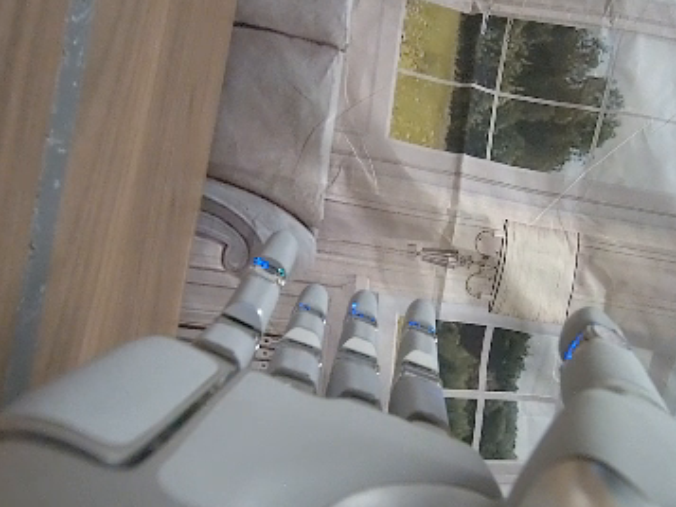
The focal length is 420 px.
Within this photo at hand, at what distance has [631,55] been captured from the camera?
1.586 ft

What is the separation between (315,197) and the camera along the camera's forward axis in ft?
1.65

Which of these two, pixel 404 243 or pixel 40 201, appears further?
pixel 404 243

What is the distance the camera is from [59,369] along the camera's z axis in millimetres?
238

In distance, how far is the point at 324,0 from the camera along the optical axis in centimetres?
50.4

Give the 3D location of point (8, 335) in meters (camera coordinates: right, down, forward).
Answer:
(-0.138, 0.034, 0.194)

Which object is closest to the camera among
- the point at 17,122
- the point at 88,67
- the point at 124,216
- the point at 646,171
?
the point at 17,122

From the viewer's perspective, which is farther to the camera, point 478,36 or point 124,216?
point 478,36

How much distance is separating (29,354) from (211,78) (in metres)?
0.30

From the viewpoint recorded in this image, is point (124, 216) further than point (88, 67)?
Yes

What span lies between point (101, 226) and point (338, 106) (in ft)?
1.01

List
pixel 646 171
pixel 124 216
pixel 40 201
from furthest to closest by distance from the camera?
pixel 646 171
pixel 124 216
pixel 40 201

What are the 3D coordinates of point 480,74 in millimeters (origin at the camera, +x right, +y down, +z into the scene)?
(173, -196, 511)

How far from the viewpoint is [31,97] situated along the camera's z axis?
191mm

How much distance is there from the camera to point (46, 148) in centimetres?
20.4

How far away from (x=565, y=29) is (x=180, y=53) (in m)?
0.42

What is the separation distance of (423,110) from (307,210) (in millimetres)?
175

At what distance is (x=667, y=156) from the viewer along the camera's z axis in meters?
0.49

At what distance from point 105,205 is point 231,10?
29.7 cm

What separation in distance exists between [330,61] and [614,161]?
0.36m

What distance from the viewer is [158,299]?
378mm

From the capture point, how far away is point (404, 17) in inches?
20.15

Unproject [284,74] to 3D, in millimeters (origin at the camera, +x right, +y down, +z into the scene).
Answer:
(-54, -180, 500)
